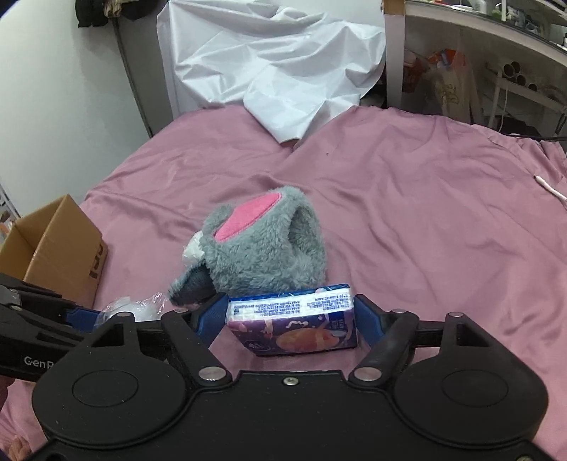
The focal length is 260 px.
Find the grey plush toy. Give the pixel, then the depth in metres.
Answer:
(269,248), 0.156 metres

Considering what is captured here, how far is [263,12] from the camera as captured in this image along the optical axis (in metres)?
0.61

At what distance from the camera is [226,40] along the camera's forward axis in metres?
0.58

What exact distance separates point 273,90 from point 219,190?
34.5cm

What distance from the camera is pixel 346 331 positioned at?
0.421 feet

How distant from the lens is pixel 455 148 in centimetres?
31.6

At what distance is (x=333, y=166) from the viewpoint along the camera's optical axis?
324mm

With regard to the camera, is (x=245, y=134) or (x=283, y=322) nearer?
(x=283, y=322)

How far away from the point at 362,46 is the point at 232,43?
36.5 centimetres

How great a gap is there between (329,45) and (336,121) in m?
0.27

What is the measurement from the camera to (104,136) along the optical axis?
1132 millimetres

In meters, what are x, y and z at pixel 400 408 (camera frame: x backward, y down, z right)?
(-0.043, 0.036, 0.023)

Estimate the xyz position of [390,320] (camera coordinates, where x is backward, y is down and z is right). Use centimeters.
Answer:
(-9.4, 3.4, 3.9)

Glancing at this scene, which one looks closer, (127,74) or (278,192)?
(278,192)

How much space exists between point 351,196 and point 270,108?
28.2 cm

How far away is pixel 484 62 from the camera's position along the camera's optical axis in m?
0.53

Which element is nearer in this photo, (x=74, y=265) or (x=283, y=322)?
(x=283, y=322)

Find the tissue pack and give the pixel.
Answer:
(294, 321)

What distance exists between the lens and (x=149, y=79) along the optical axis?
44.37 inches
